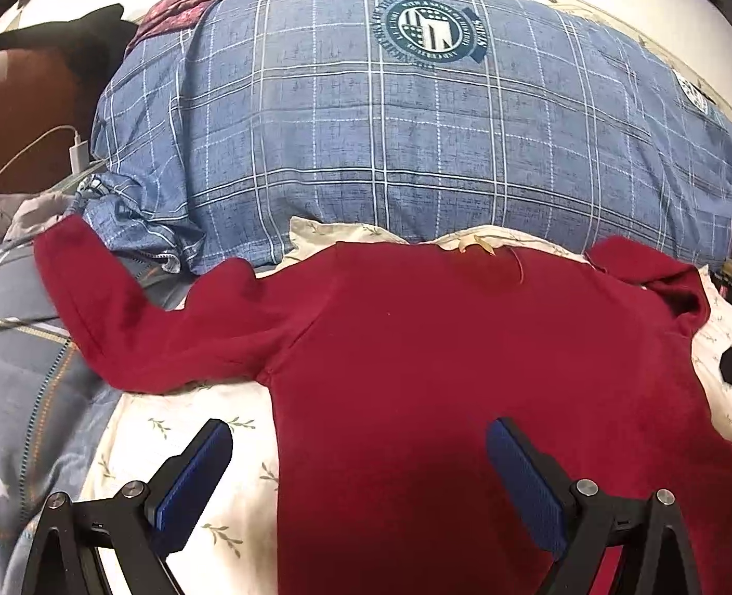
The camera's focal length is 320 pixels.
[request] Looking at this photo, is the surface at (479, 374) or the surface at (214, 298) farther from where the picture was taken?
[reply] the surface at (214, 298)
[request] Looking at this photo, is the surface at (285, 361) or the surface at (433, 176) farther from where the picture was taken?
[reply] the surface at (433, 176)
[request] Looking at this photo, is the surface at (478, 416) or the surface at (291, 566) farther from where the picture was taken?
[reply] the surface at (478, 416)
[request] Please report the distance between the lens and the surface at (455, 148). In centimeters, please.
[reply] roughly 36.1 cm
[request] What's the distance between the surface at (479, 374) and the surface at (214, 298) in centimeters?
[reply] roughly 22.4 cm
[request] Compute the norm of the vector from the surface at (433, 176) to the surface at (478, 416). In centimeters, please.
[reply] roughly 29.1 cm
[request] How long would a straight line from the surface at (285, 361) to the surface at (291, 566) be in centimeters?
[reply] roughly 14.0 cm
